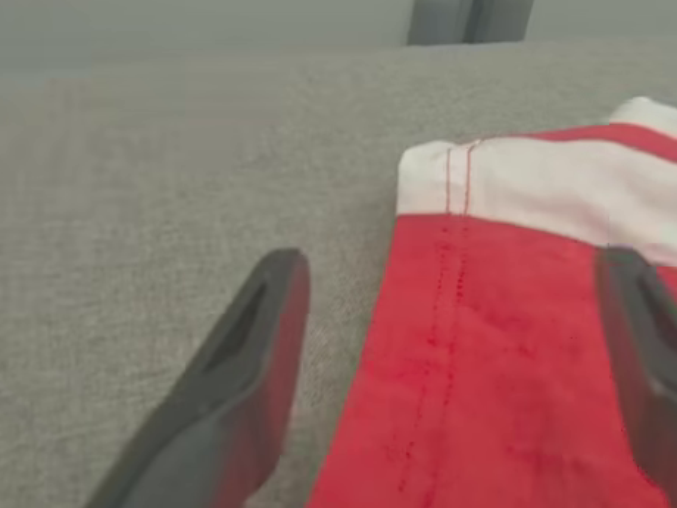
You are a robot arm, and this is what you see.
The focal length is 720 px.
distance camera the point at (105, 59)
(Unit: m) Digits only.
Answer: 0.534
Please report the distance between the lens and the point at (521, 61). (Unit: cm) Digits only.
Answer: 27.7
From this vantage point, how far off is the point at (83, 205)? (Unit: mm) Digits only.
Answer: 199
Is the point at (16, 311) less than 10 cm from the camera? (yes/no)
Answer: No
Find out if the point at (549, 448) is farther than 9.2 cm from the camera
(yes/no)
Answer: Yes
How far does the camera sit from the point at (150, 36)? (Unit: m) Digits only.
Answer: 0.531
